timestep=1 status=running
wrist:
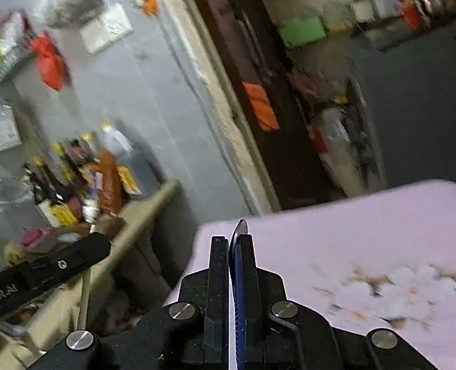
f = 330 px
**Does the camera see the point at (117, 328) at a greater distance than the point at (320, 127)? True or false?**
false

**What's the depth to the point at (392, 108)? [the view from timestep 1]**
100.3 cm

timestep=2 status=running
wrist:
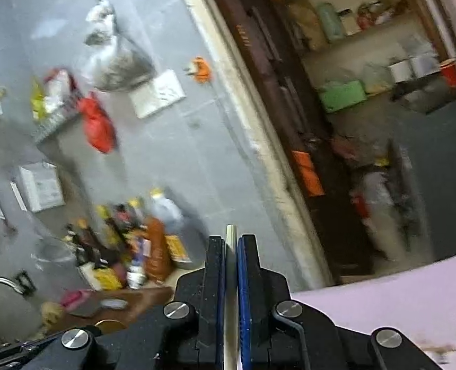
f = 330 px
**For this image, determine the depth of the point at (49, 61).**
102.9 cm

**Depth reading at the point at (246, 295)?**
9.2 cm

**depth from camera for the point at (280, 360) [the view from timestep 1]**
7.0 cm

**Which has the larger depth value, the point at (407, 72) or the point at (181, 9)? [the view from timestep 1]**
the point at (407, 72)

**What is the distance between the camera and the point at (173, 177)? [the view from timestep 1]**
99.5 cm

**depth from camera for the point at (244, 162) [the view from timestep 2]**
85.9 cm

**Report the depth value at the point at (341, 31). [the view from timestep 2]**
171.2 cm

